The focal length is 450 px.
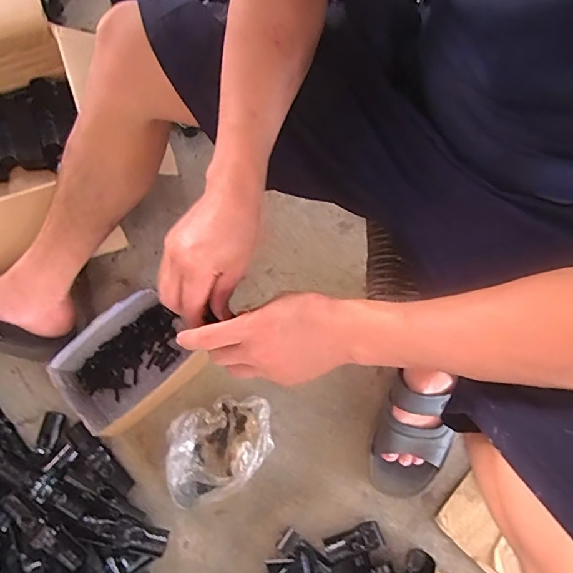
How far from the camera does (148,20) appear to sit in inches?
18.66

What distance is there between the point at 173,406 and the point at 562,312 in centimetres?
57.5

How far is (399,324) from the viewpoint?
37.5 cm

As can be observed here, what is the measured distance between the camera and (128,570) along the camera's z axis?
63.8cm

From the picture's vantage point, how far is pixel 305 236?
0.785 metres

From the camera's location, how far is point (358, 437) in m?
0.690

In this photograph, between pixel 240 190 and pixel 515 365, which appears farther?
pixel 240 190

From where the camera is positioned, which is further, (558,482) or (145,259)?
(145,259)

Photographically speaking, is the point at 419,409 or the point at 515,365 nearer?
the point at 515,365

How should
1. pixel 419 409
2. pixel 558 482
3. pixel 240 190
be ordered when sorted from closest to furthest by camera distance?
pixel 558 482, pixel 240 190, pixel 419 409

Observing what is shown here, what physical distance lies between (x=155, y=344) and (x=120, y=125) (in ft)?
1.139

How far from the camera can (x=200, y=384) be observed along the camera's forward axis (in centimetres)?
71.6

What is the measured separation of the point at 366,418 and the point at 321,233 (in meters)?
0.316

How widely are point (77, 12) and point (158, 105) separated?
0.612m

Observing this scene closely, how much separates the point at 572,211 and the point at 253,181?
0.953 feet

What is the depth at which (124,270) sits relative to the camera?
30.84 inches

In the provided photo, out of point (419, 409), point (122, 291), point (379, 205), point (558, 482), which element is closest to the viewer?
point (558, 482)

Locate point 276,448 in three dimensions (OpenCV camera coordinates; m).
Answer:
(-0.016, 0.247, 0.688)

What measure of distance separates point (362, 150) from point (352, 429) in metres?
0.419

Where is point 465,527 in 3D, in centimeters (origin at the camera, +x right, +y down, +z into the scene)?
(25.2, 34.0, 63.6)

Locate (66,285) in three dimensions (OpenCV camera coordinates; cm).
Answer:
(-32.9, -0.1, 67.5)

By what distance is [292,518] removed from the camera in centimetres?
66.2

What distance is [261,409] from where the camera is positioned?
68.0 centimetres
